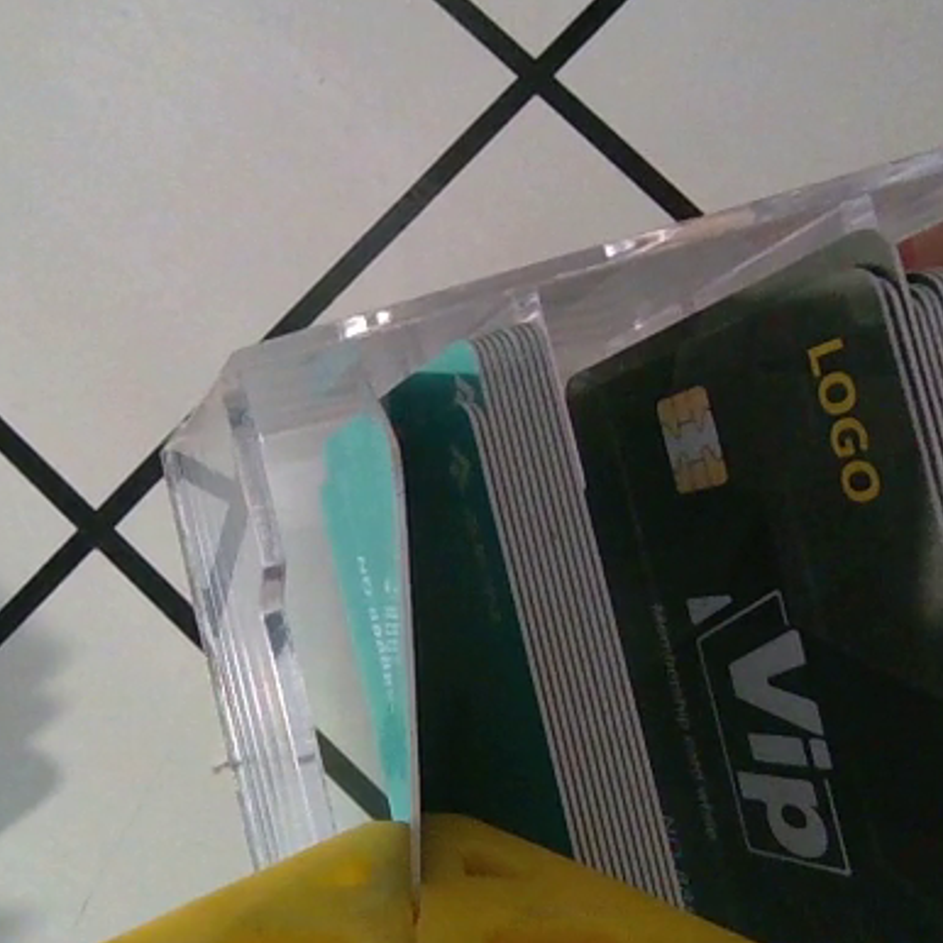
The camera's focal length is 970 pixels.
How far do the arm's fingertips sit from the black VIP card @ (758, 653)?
0.043 m.

